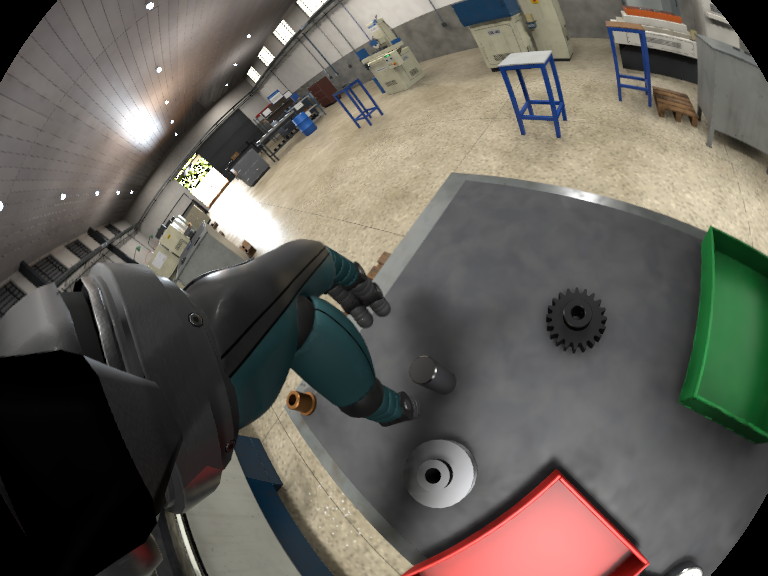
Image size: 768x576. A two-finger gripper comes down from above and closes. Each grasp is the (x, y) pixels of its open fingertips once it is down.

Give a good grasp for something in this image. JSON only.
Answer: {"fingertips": [[302, 419], [309, 388]]}

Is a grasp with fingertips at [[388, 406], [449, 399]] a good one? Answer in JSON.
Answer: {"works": false, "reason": "slips"}

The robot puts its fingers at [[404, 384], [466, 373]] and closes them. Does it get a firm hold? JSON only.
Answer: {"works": true}

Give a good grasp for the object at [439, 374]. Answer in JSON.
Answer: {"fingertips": [[422, 396], [446, 356]]}

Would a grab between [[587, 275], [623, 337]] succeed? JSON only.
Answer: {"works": false, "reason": "slips"}

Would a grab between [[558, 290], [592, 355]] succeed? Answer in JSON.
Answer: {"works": true}

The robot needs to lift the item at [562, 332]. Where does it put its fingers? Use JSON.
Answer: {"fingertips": [[540, 311], [610, 331]]}

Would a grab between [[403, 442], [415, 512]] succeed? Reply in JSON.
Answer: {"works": false, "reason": "slips"}

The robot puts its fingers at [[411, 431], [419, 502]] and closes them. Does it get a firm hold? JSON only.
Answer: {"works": false, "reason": "slips"}

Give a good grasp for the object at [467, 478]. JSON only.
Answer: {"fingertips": [[428, 437], [453, 507]]}

